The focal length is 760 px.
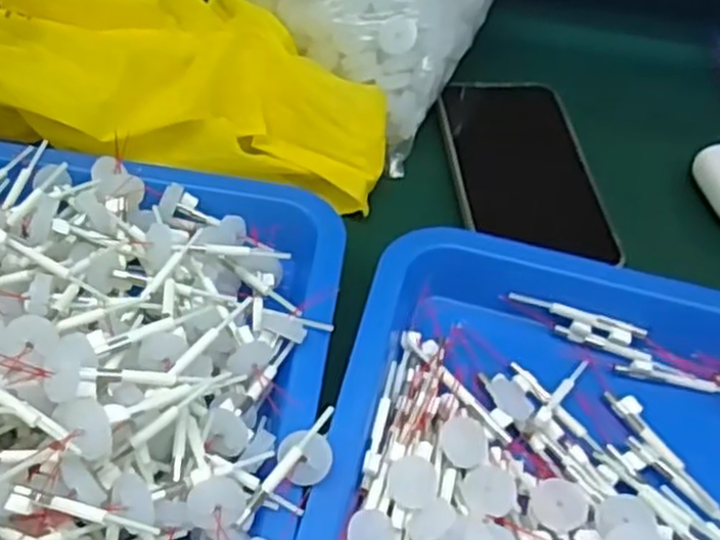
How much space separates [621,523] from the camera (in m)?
0.326

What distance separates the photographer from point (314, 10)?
0.458 m

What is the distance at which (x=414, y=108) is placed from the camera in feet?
1.544

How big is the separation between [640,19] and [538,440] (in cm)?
37.2

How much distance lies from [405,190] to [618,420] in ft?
0.578

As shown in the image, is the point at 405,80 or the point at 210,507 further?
the point at 405,80

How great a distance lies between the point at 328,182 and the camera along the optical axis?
0.440 metres

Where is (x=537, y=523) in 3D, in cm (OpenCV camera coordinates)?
(7.1, 10.6, 33.6)

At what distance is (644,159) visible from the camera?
20.10 inches

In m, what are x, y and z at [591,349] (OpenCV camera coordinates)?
(0.108, 0.039, 0.403)

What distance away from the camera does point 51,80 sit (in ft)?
1.300

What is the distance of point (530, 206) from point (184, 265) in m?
0.372

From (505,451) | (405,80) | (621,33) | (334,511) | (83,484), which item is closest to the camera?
(83,484)

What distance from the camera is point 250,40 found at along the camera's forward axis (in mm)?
433

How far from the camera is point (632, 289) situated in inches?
15.99

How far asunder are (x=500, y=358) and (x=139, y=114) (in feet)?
0.759

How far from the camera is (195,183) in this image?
405 millimetres

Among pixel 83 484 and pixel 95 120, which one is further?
pixel 95 120

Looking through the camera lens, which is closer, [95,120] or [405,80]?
[95,120]

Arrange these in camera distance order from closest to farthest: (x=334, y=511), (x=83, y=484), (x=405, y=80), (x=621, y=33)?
(x=83, y=484) → (x=334, y=511) → (x=405, y=80) → (x=621, y=33)

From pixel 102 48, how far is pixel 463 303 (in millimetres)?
239

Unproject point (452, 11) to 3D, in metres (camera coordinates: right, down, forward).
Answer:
(0.049, -0.150, 0.471)

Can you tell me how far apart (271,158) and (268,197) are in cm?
4.1
